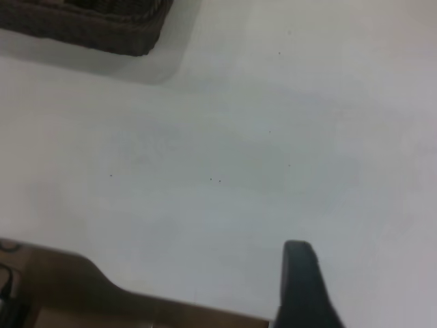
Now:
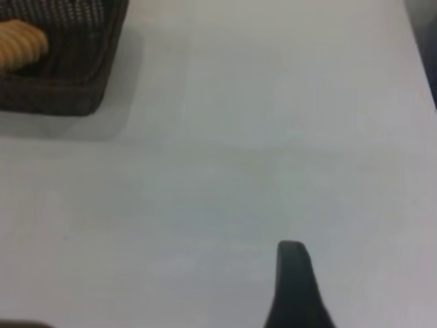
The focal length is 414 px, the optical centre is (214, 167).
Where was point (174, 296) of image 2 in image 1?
[211, 249]
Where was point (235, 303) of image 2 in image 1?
[271, 265]
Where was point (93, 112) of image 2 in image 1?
[147, 53]
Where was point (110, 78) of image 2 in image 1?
[169, 18]
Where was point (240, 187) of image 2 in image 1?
[291, 148]
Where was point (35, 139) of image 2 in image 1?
[88, 74]
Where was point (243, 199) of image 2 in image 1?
[292, 161]
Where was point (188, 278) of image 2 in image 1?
[226, 233]
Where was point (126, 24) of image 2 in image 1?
out of view
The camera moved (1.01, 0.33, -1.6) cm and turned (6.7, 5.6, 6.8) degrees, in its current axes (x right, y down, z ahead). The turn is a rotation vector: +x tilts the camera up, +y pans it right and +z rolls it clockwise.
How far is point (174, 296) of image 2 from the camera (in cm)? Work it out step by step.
Same point in image 1: (211, 249)
Lens distortion: small
Without the rotation = (211, 249) rotated by (-6.7, -5.6, -6.8) degrees = (183, 303)
Shift in x = 183 - 174 = 9 px, too small to triangulate
Depth ≈ 42.6 cm
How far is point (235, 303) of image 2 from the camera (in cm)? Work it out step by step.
Same point in image 1: (271, 265)
Lens distortion: small
Without the rotation = (271, 265) rotated by (-6.7, -5.6, -6.8) degrees = (246, 311)
Shift in x = 246 - 235 = 11 px
Pixels from centre = 246 - 214 = 32 px
Depth = (focal length * move right - pixels from centre * move ahead) / shift = (414 * 1.01 - 32 * (-1.6)) / 11 = (418.14 - (-51.2)) / 11 = 469.34 / 11 = 42.7 cm
